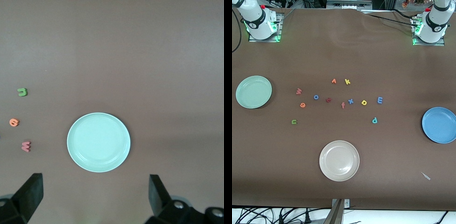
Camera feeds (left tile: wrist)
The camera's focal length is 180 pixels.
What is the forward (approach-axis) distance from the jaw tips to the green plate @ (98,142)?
Around 413 mm.

